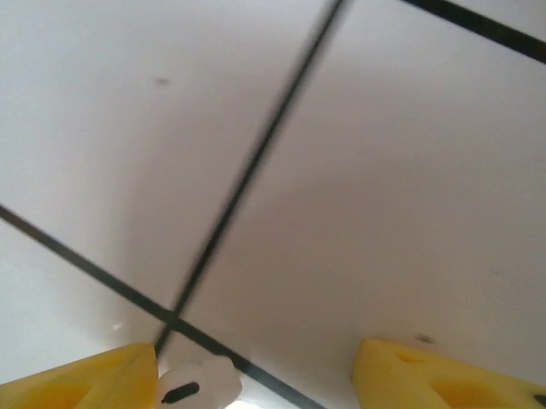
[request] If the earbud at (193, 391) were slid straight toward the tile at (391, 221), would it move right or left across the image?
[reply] right
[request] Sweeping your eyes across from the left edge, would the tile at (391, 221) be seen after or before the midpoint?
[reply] after
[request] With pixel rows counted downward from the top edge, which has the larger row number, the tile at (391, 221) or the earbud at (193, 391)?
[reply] the earbud
